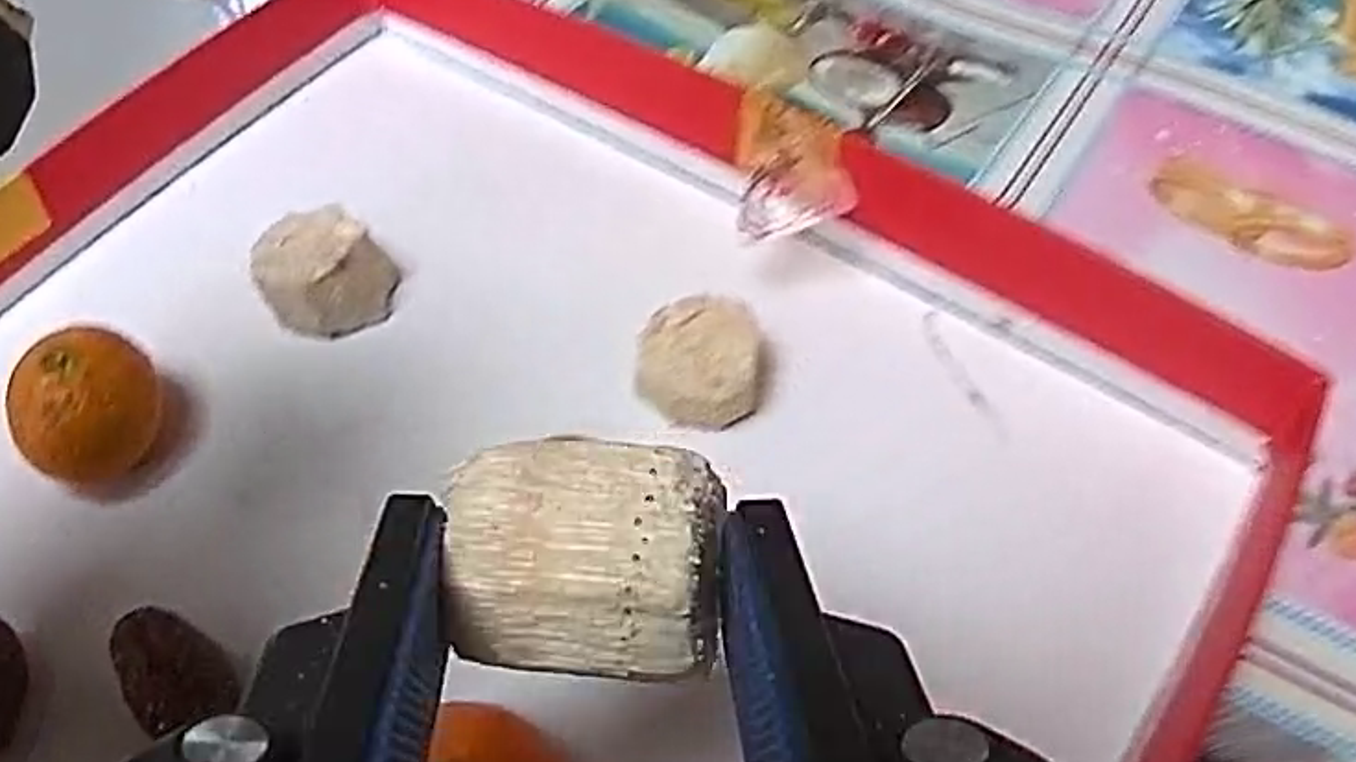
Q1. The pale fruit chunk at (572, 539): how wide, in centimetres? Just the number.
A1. 2.7

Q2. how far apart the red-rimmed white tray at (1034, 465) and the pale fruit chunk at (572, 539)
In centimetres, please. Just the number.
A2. 12.2

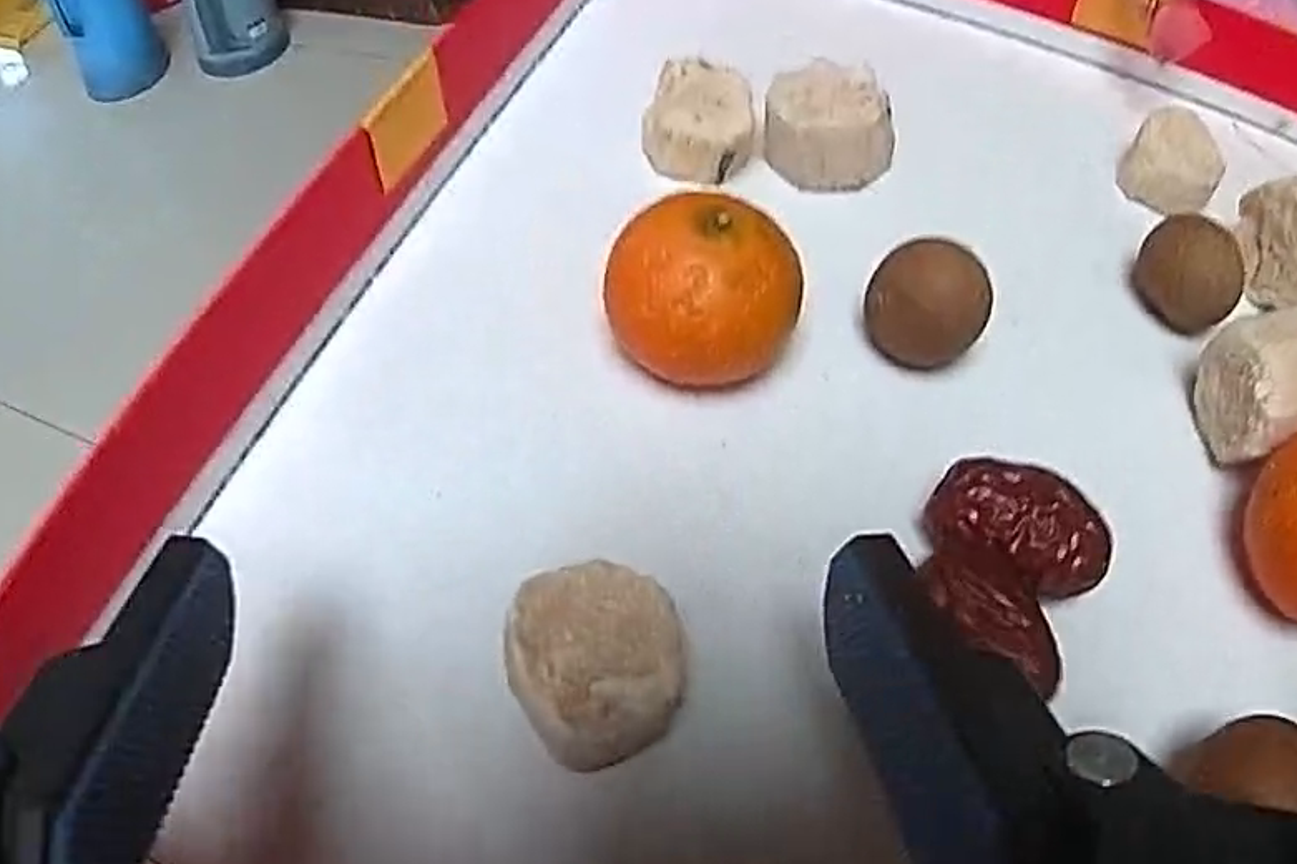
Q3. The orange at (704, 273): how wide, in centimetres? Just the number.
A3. 3.2

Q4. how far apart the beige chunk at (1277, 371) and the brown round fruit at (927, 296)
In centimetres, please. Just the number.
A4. 6.5

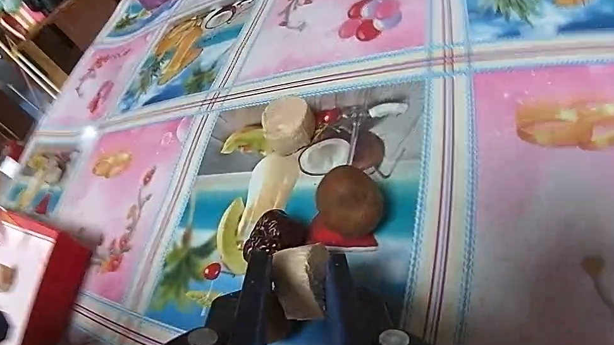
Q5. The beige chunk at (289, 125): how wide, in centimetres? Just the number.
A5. 2.4

